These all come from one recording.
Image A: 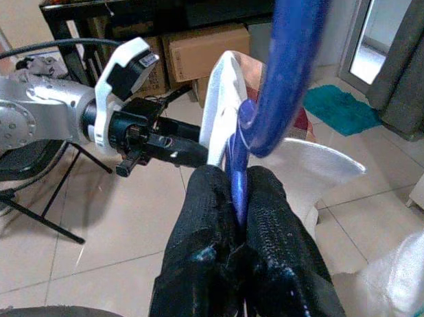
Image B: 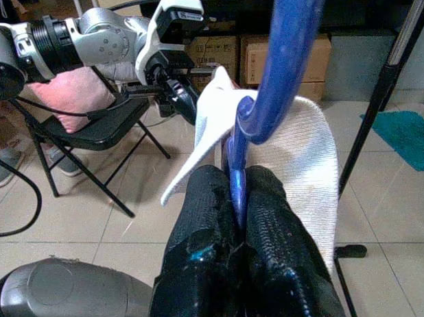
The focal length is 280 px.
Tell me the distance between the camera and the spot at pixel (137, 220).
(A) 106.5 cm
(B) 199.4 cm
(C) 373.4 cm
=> A
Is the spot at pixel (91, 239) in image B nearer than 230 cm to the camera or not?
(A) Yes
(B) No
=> A
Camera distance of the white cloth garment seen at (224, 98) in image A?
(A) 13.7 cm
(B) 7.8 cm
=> A
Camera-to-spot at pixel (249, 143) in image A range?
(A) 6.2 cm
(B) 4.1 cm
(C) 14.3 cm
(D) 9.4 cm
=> A
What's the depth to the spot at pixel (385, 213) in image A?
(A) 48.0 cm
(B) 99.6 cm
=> B
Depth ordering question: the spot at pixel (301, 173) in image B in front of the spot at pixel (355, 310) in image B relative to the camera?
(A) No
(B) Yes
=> B
